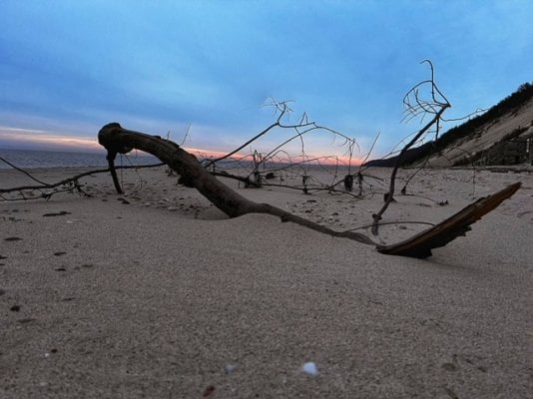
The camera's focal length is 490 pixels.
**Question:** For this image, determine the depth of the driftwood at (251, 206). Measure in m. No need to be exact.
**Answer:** 1.6 metres

